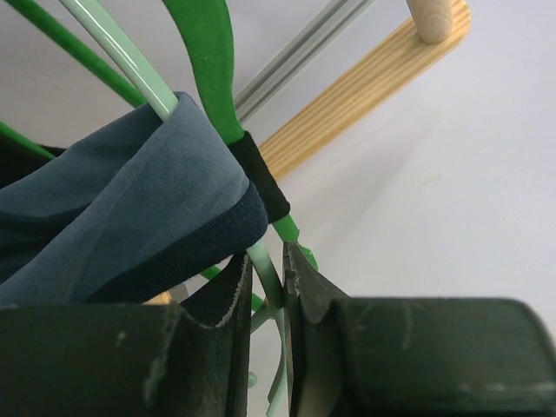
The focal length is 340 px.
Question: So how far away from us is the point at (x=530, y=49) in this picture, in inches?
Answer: I'd say 14.4 in.

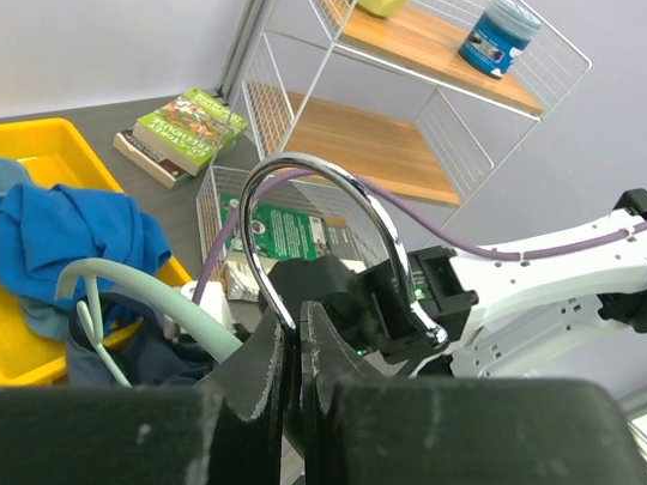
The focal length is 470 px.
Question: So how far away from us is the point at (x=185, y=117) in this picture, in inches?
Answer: I'd say 33.6 in.

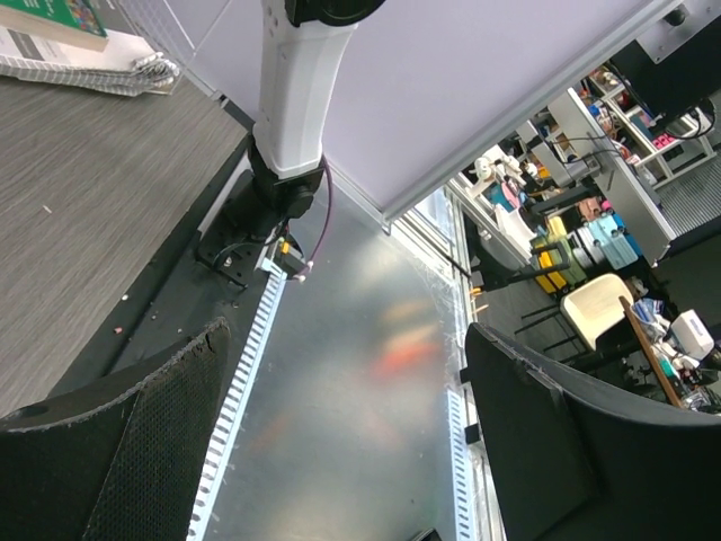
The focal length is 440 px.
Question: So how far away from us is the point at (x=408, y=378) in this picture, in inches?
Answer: I'd say 26.5 in.

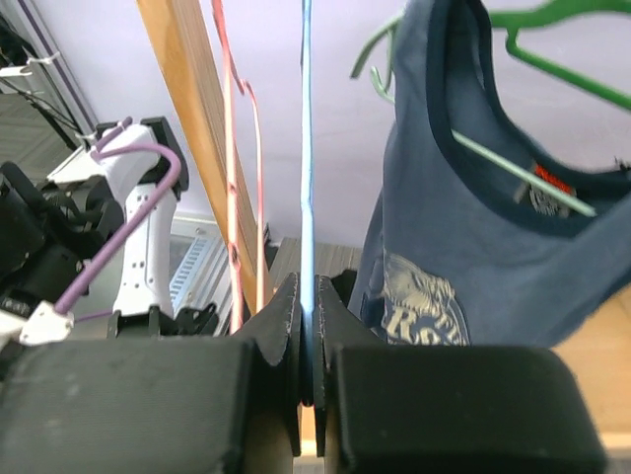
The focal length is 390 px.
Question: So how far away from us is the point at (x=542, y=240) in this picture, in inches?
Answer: I'd say 10.1 in.

